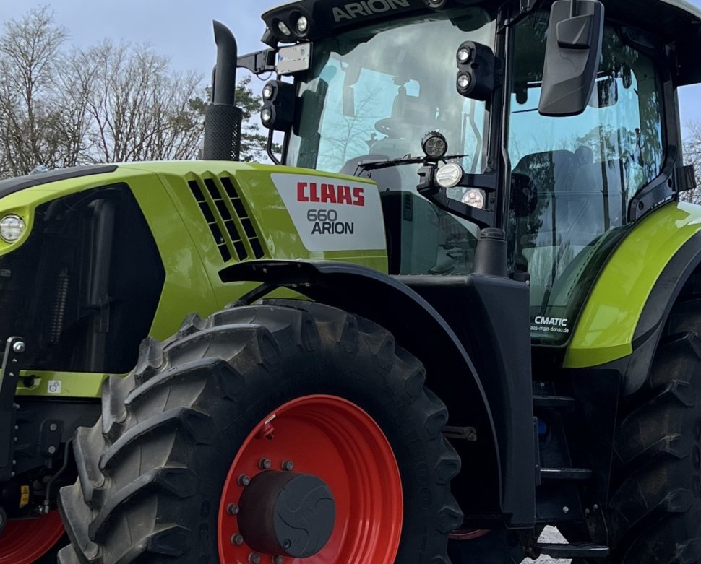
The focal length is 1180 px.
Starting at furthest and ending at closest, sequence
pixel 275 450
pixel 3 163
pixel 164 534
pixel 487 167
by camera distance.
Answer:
1. pixel 3 163
2. pixel 487 167
3. pixel 275 450
4. pixel 164 534

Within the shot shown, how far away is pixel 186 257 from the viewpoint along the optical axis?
436 centimetres

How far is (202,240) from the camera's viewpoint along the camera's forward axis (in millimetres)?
4395

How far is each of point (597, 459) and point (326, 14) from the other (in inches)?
92.1

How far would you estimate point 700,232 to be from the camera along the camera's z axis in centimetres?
538

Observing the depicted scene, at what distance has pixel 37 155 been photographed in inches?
1184

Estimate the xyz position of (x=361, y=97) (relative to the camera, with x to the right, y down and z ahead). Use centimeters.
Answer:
(5, -83, 532)

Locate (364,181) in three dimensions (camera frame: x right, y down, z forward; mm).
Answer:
(58, -414, 4884)

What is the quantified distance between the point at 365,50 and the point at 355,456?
2086mm

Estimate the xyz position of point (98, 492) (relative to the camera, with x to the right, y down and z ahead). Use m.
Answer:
(-0.74, 0.62, 3.41)

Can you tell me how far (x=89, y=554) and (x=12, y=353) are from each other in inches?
35.1

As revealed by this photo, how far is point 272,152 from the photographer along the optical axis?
18.8 ft

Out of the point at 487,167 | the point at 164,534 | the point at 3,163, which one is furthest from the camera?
the point at 3,163

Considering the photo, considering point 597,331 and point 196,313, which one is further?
point 597,331

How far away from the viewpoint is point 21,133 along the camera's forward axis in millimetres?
30354

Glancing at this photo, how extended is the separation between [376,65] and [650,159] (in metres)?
1.52

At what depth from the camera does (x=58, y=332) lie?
4.20 m

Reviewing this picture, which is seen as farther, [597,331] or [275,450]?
[597,331]

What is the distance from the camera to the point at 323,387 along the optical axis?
12.6 ft

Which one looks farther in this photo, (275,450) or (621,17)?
(621,17)

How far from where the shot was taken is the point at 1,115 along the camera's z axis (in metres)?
30.4

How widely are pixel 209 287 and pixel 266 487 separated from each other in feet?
3.10

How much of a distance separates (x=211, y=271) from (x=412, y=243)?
3.09 feet
